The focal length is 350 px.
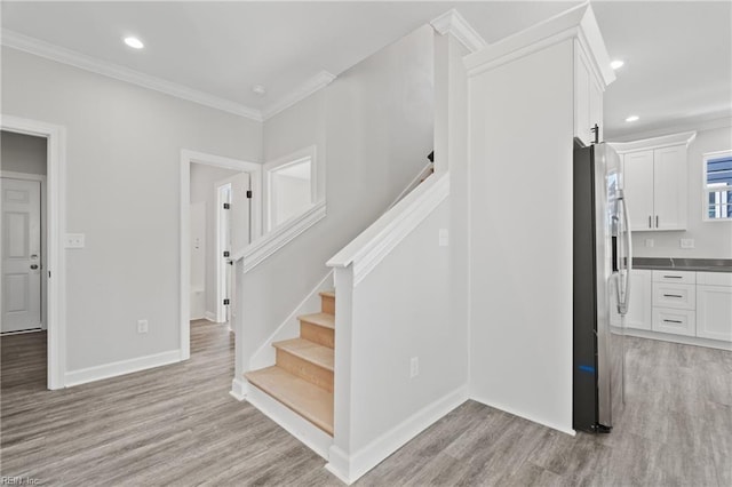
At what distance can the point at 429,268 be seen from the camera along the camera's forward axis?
2162 mm

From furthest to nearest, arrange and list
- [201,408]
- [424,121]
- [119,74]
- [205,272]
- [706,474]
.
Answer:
1. [205,272]
2. [424,121]
3. [119,74]
4. [201,408]
5. [706,474]

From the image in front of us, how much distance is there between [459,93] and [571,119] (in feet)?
2.54

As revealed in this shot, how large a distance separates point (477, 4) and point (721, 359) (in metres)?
4.05

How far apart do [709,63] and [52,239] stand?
563cm

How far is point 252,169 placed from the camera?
3.98 m

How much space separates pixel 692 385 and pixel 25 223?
7.63m

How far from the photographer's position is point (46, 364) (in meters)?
3.31

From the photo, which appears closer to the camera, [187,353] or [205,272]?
[187,353]

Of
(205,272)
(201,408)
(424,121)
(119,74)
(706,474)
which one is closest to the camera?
(706,474)

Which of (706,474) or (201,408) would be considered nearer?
(706,474)

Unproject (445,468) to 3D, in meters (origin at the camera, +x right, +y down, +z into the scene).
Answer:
(0.40, 1.13, 1.74)

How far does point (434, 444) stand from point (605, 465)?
857 millimetres

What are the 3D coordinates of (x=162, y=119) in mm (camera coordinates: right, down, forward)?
(-1917, -1172, 3281)

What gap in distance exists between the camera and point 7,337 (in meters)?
4.31

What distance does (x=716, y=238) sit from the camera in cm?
422

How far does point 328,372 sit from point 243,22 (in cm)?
246

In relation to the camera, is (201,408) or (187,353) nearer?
(201,408)

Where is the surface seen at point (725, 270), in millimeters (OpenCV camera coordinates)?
(3853, 288, 3723)

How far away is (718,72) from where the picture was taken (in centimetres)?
316

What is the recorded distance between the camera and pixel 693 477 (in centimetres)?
169

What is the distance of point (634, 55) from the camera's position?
112 inches

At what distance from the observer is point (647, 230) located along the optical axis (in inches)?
179
